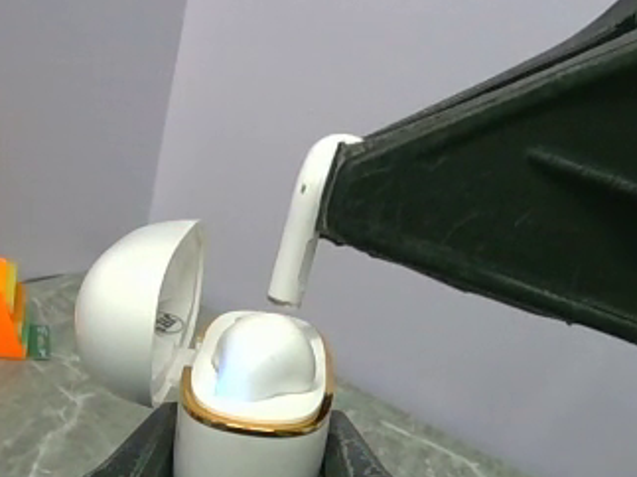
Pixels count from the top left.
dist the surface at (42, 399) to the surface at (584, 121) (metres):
0.599
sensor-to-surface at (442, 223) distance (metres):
0.129
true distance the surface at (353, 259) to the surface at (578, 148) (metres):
0.707
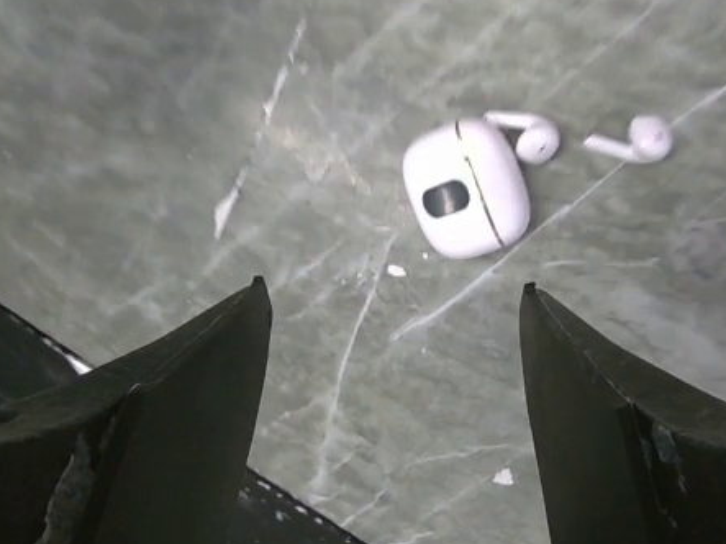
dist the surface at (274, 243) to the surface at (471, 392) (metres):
0.113
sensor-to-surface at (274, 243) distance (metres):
0.305
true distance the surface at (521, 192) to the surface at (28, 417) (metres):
0.198
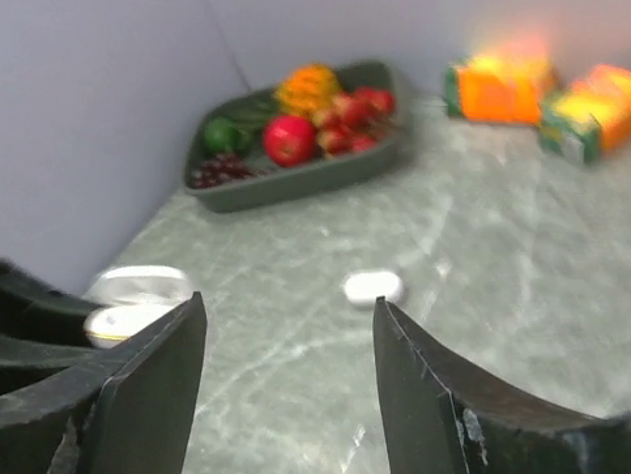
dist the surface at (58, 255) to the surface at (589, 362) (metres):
0.722
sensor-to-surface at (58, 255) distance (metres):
0.779
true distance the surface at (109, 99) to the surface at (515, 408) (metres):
0.848
